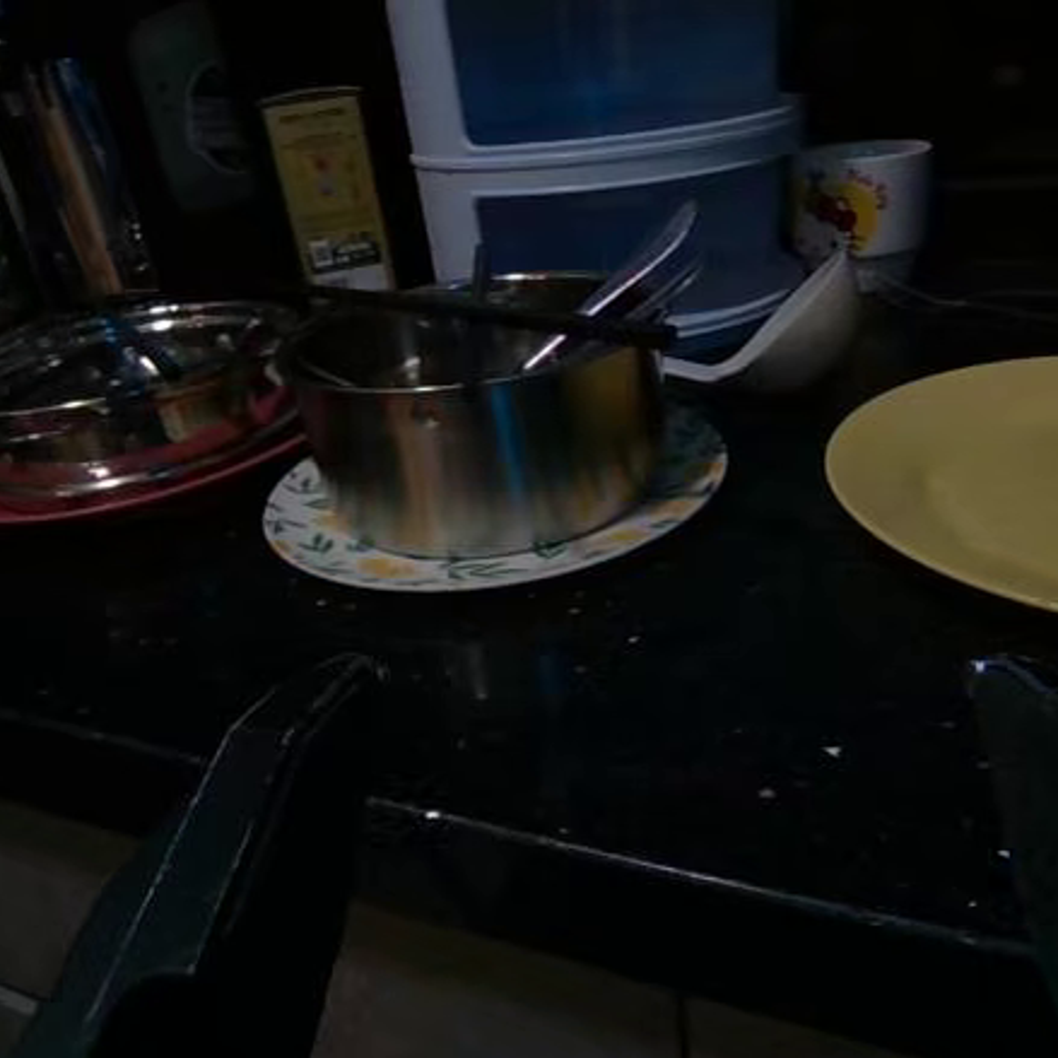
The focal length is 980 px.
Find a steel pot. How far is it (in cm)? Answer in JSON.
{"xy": [444, 463], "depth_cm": 33.4}
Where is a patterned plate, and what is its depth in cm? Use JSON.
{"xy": [304, 531], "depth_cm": 38.2}
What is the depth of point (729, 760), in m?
0.253
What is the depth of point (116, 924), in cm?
6.6
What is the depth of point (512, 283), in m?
0.436
